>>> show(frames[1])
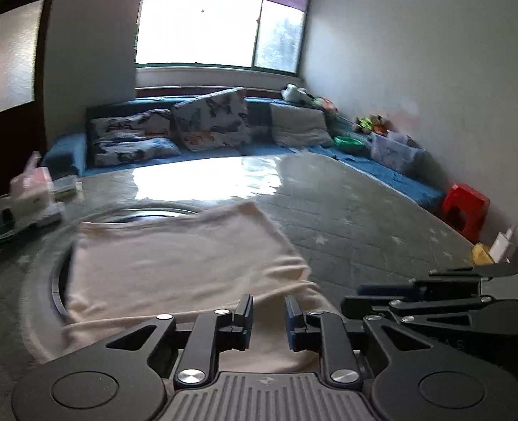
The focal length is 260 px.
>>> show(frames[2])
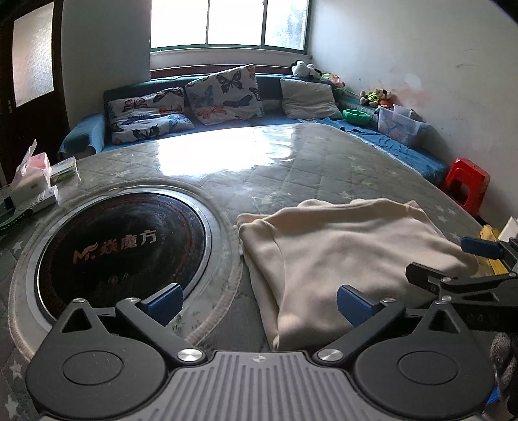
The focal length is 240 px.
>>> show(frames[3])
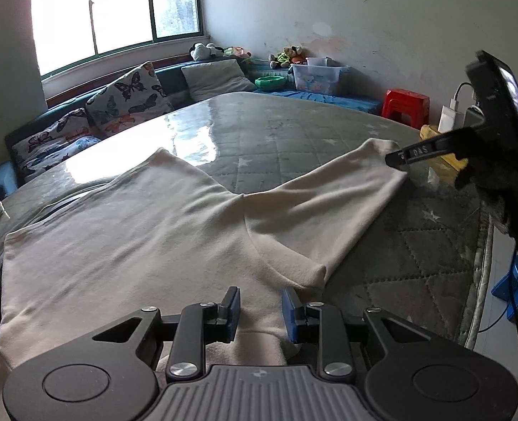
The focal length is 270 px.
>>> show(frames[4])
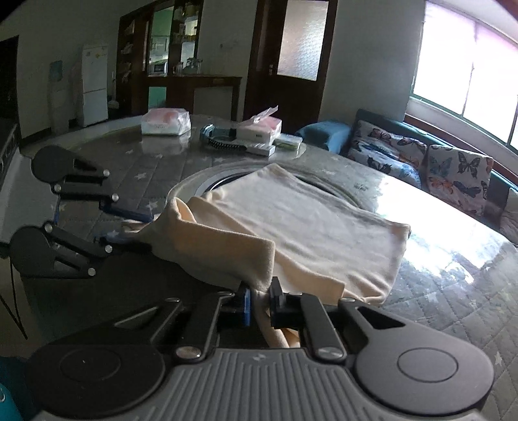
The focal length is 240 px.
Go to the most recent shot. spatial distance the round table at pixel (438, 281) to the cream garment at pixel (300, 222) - 0.22 m
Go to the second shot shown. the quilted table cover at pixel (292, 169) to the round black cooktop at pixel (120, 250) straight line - 0.31 m
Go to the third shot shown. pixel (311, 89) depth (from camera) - 2.04 m
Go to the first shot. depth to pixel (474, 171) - 1.52 m
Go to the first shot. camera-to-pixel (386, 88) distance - 2.14 m
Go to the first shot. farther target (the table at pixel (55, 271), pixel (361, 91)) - pixel (361, 91)
